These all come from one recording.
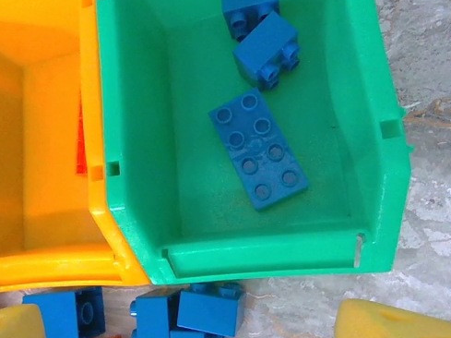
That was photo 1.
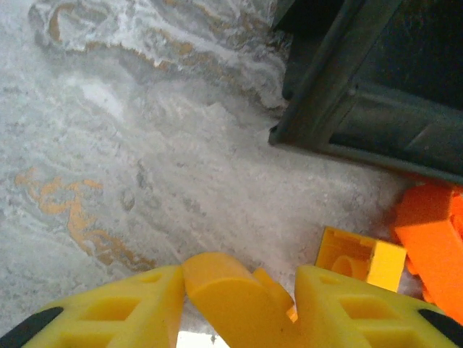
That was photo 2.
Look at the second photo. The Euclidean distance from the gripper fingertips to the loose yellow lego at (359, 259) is 4.5 centimeters.
